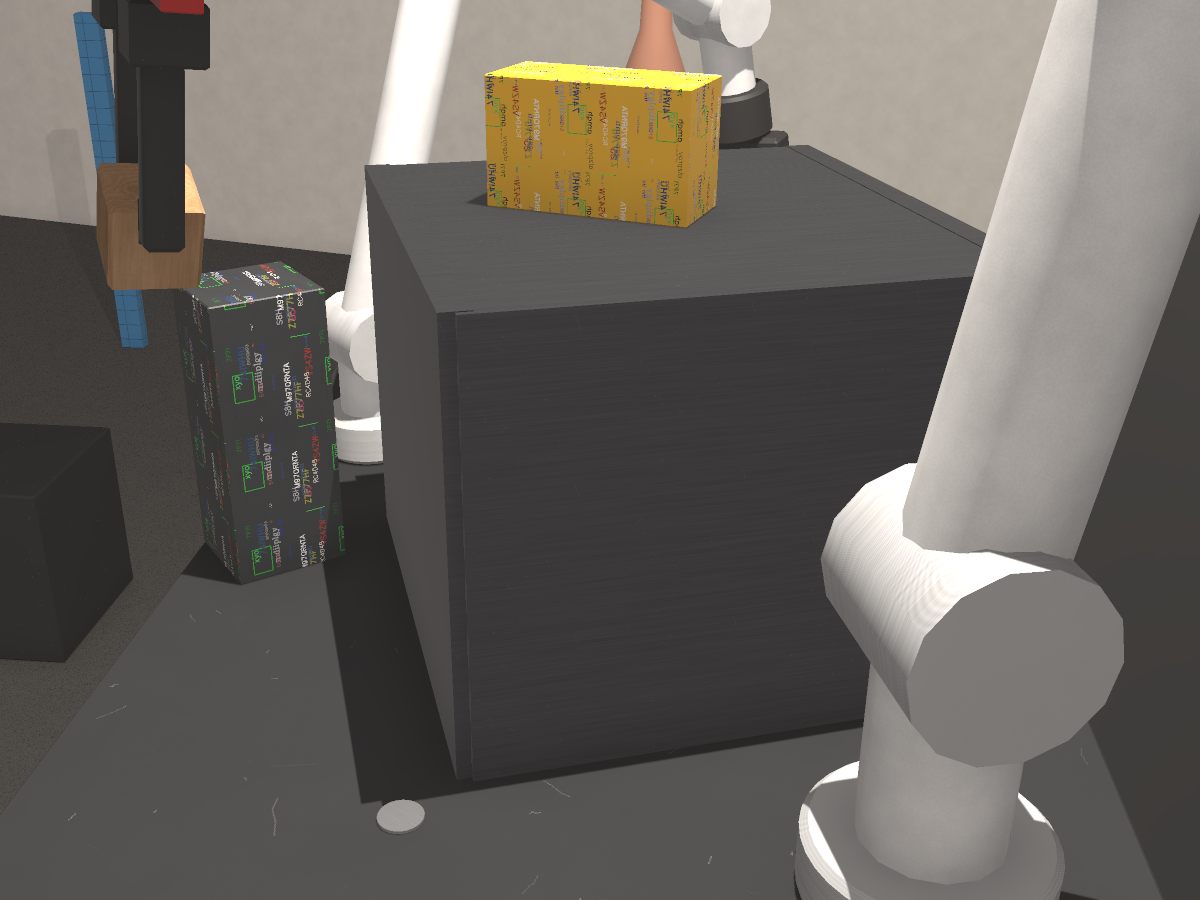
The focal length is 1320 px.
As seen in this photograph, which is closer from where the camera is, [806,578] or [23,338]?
[806,578]

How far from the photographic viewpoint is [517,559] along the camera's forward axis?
645 mm

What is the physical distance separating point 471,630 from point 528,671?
0.041 meters

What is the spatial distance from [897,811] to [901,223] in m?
0.332

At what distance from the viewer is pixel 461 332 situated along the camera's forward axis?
1.934 ft

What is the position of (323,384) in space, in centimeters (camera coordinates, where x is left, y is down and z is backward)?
(18.0, -4.3, -85.6)

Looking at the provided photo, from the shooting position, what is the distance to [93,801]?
675 millimetres

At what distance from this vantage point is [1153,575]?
107.2cm

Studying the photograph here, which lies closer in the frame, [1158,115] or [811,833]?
[1158,115]

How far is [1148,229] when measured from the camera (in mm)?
463

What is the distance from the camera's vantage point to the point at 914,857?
0.576 meters

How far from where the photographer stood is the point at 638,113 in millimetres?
709

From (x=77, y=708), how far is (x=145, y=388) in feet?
4.913

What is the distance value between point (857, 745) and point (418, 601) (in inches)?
10.69

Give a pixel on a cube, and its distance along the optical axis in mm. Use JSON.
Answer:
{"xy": [123, 235], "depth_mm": 416}

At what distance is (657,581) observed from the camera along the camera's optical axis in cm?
67.2

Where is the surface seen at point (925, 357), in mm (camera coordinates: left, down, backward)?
(-163, -46, -660)

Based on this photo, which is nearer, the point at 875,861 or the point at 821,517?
the point at 875,861
